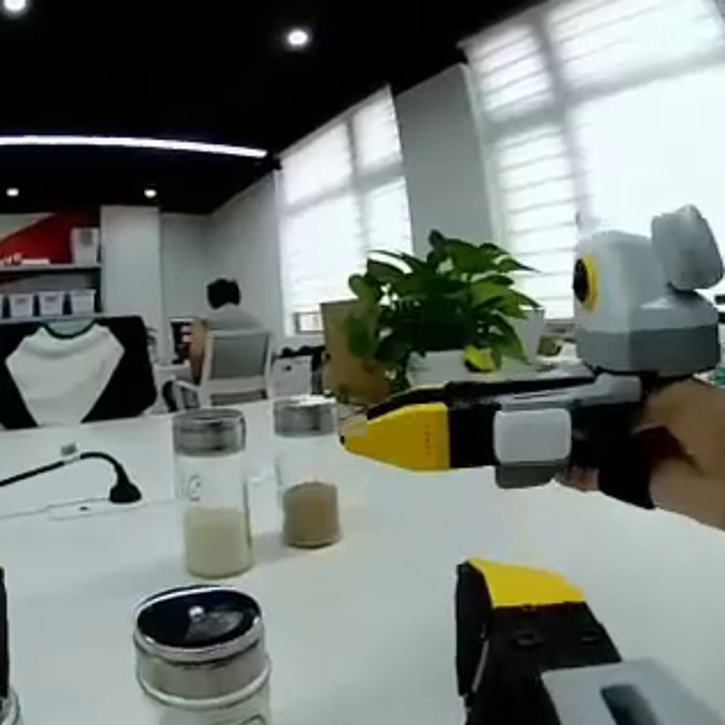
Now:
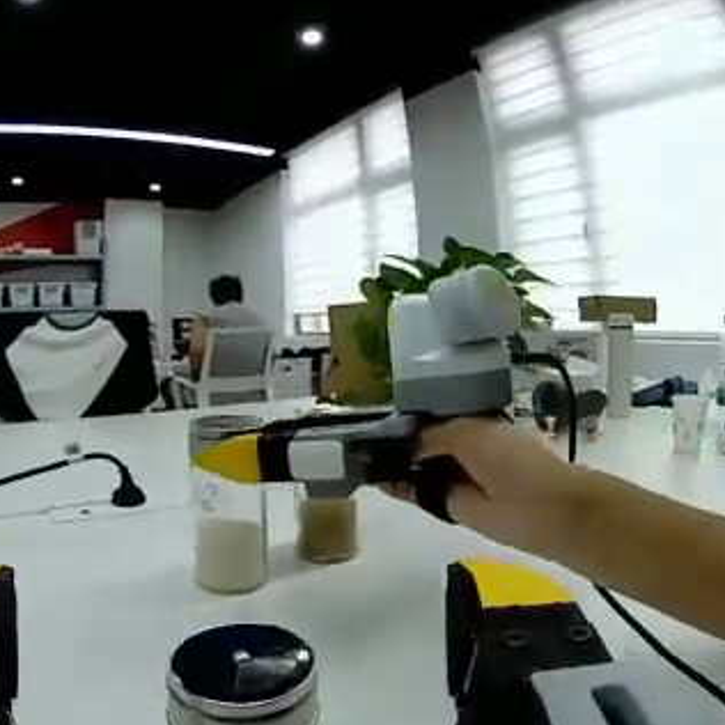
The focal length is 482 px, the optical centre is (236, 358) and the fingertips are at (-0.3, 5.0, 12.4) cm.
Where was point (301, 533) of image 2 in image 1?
[285, 520]
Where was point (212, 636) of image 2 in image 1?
[178, 600]
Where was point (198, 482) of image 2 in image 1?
[183, 475]
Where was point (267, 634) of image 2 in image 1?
[221, 592]
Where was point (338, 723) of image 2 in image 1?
[316, 694]
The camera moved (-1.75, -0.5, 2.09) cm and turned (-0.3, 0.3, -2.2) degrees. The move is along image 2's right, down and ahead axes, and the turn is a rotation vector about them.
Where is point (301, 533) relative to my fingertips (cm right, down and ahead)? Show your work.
Match in image 1: (285, 520)
Lens distortion: small
Without the rotation = (285, 520) rotated by (0.3, -0.3, 2.2) degrees = (276, 519)
Parallax in x = 276 − 301 = -25 px
Pixels from centre = 276 − 236 = 40 px
Depth = (focal length × move right − pixels from centre × move ahead) ÷ parallax = (482 × (-1.75) − 40 × 2.09) ÷ (-25) = (-843.5 − 83.6) ÷ (-25) = -927.1 ÷ (-25) = 37.1 cm
Right of the camera ≈ 5.3 cm
Down from the camera ≈ 14.2 cm
From the fingertips = (right, down, depth) − fingertips = (5.3, 14.2, 37.1) − (-0.3, 5.0, 12.4) = (5.6, 9.2, 24.7) cm
Would closing now pinch that exact spot? no
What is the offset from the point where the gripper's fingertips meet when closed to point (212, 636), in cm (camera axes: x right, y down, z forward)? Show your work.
Match in image 1: (178, 600)
Lens distortion: too large to triangulate
Estimated depth ≈ 13.0 cm
Right of the camera ≈ -0.7 cm
Down from the camera ≈ 8.5 cm
From the fingertips = (right, down, depth) − fingertips = (-0.7, 8.5, 13.0) − (-0.3, 5.0, 12.4) = (-0.4, 3.5, 0.6) cm
Would closing now pinch that exact spot? no
